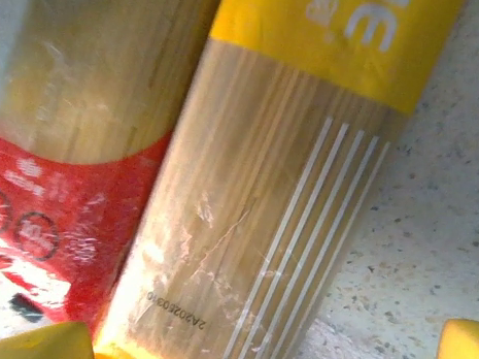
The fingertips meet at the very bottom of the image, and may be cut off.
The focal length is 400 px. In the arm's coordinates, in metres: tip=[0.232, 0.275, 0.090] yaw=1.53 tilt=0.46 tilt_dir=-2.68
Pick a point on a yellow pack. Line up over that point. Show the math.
Yellow pack: pixel (308, 199)
Going straight down, the gripper lands at: (297, 279)
Error right in the picture ≈ 0.004 m
Error up in the picture ≈ 0.029 m
Picture right, in the arm's axes = (cos(yaw), sin(yaw)) = (cos(1.53), sin(1.53)) = (0.041, 0.999)
Picture up, in the arm's axes = (-sin(yaw), cos(yaw)) = (-0.999, 0.041)
Move = error right × picture right + error up × picture up = 0.004 × (0.041, 0.999) + 0.029 × (-0.999, 0.041) = (-0.029, 0.005) m
Goal = tip + move = (0.232, 0.275) + (-0.029, 0.005) = (0.203, 0.280) m
Distance to move = √((-0.029)² + 0.005²) = 0.029 m
Already lined up (within 0.02 m)? 0.029 ≥ 0.02, so no
